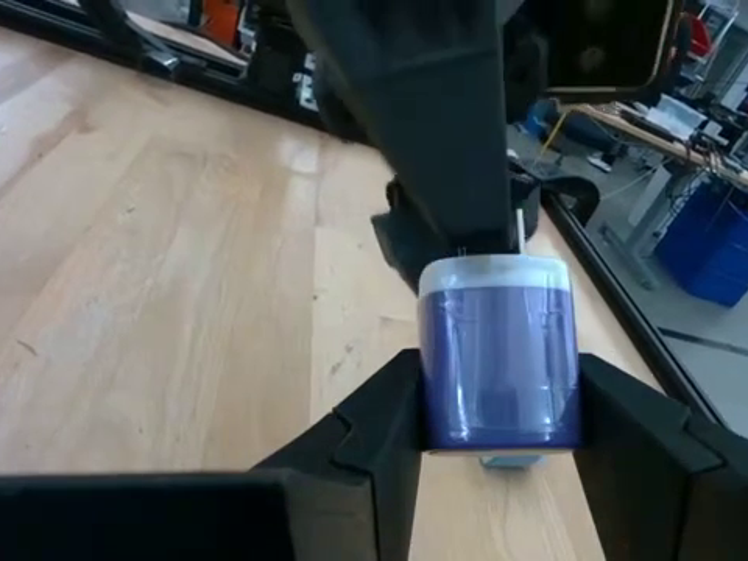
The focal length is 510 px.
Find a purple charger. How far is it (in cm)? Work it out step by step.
Position in the image: (497, 321)
Edge pixels: (495, 256), (503, 453)
Span in the image = sqrt((503 - 495)**2 + (453 - 256)**2) = 197 px
Physical span ~ 3.3 cm
Distance = focal length * physical span / span in the image = 510 * 3.3 / 197 = 8.5 cm
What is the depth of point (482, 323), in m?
0.085
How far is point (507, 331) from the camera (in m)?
0.084
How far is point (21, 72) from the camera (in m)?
0.415
